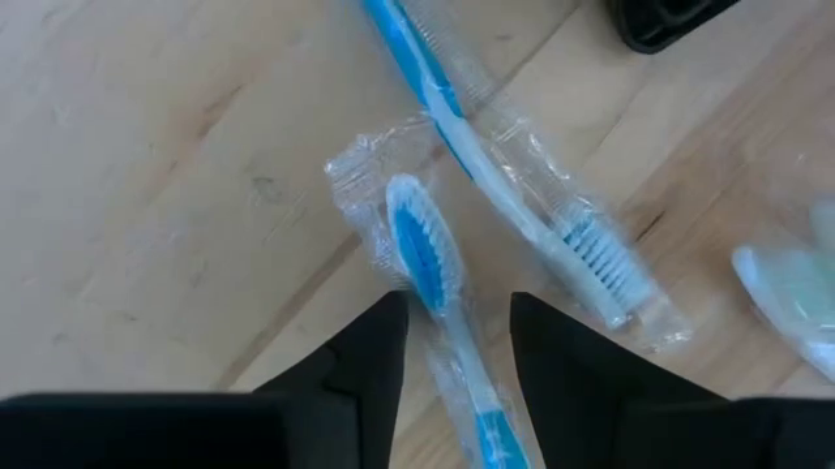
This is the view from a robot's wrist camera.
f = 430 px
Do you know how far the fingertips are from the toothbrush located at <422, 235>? 23 millimetres
